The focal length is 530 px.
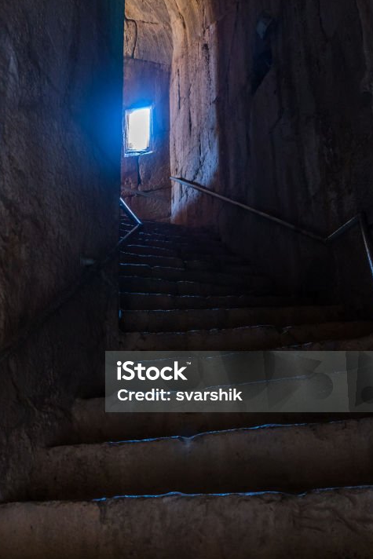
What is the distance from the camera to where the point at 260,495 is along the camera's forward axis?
1.53 m

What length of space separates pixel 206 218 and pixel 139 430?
385cm

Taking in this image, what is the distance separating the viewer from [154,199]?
8.92m

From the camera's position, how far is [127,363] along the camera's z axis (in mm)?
2518

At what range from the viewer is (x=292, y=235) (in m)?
3.86

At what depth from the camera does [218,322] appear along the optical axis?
2.89m

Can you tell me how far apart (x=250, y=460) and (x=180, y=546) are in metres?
0.37

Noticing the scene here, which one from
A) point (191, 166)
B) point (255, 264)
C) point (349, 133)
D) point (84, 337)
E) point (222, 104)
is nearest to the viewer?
point (84, 337)

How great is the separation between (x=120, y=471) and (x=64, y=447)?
8.9 inches

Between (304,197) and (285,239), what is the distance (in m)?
0.39

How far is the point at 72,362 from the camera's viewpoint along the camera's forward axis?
2.23 meters

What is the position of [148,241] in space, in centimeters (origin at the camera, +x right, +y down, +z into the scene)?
(-30, -30, 415)

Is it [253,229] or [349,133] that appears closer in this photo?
[349,133]

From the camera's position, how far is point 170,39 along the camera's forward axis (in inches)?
319

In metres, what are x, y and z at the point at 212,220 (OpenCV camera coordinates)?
(0.27, -0.63, 5.52)

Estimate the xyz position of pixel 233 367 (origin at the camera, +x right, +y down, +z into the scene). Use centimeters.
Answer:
(20, 37, 230)

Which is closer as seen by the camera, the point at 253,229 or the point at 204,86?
the point at 253,229

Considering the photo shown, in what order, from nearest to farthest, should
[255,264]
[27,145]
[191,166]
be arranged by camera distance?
[27,145] → [255,264] → [191,166]

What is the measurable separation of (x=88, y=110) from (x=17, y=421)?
152 cm

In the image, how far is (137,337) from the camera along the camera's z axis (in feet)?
8.67

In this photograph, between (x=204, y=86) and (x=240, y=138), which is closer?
(x=240, y=138)

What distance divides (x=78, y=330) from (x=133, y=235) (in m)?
1.91

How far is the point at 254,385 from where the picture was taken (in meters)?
2.11
